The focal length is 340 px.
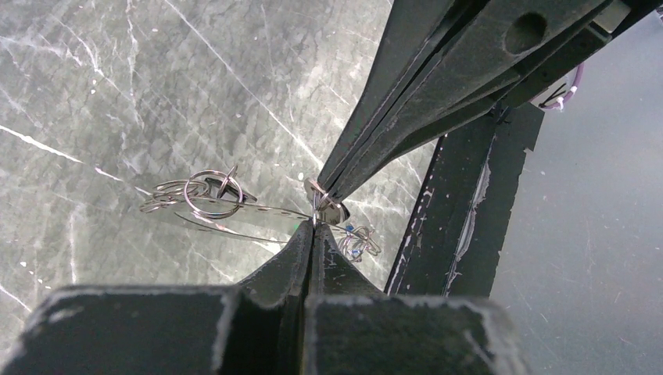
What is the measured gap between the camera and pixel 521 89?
131mm

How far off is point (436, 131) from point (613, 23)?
0.061 metres

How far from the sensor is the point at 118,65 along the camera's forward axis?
349 millimetres

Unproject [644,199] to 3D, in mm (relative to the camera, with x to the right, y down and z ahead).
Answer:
(445, 14, 473)

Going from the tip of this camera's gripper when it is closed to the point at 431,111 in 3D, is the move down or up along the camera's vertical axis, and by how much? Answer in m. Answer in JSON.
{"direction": "up", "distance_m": 0.040}

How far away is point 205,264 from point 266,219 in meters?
0.074

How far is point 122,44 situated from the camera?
355 millimetres

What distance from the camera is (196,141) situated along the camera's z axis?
35.2cm

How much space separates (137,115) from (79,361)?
1.216 ft

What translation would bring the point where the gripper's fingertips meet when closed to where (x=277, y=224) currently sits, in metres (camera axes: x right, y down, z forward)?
(-0.049, 0.019, 0.204)

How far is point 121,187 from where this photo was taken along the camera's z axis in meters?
0.327

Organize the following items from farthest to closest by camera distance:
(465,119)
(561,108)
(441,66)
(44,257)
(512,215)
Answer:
1. (561,108)
2. (512,215)
3. (44,257)
4. (465,119)
5. (441,66)

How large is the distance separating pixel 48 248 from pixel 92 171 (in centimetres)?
7.8

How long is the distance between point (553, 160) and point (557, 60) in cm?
40.3

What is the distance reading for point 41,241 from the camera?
303 mm

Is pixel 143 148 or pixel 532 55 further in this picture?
pixel 143 148

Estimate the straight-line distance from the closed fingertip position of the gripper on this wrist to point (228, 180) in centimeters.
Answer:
22.5

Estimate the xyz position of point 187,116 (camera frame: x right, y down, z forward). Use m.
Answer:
(-0.151, -0.078, 0.355)

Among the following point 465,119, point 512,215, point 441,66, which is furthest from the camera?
point 512,215

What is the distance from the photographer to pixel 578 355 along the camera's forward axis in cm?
39.9

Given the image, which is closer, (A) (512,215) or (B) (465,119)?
(B) (465,119)

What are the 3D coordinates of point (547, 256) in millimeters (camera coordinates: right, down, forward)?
(270, 83, 417)

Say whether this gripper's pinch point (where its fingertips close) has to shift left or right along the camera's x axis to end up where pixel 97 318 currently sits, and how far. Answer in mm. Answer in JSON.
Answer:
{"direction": "left", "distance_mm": 17}

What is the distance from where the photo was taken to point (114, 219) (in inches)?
12.57

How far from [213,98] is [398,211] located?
0.241 m

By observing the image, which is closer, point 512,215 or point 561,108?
point 512,215

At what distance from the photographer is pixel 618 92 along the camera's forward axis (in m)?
0.505
